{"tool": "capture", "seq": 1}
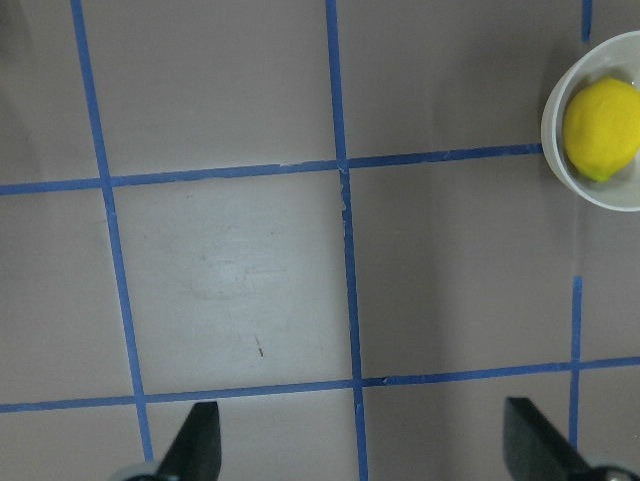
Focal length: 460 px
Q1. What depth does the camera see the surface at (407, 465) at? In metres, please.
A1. 0.529 metres, roughly.

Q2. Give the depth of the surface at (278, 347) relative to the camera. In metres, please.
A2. Around 0.500 metres.

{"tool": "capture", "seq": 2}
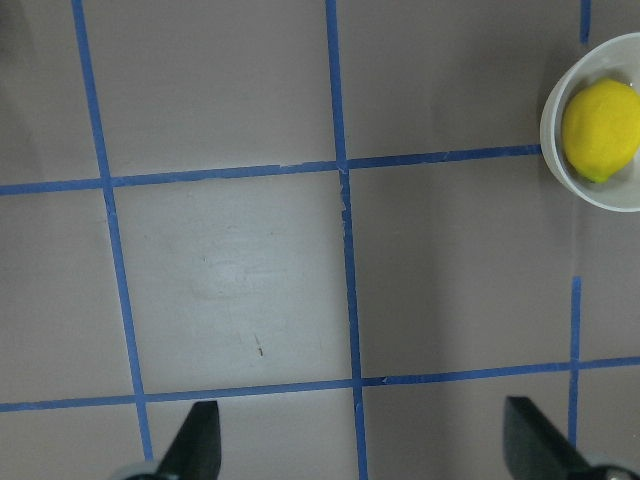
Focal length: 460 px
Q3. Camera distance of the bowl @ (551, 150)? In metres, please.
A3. That's 0.404 metres.

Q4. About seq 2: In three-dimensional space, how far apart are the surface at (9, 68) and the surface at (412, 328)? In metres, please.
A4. 0.478 metres

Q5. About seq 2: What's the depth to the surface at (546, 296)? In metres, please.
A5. The depth is 0.494 metres.

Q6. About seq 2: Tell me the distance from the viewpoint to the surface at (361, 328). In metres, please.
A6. Close to 0.498 metres.

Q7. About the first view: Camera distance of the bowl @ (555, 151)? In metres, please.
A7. Around 0.396 metres.

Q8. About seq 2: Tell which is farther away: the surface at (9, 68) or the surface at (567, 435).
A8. The more distant is the surface at (567, 435).

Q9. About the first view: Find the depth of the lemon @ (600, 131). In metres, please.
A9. It's about 0.404 metres away.

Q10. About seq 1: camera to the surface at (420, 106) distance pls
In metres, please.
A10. Close to 0.454 metres.

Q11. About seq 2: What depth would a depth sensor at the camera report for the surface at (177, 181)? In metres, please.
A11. 0.466 metres or so.

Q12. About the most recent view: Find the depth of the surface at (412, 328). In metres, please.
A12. Approximately 0.499 metres.

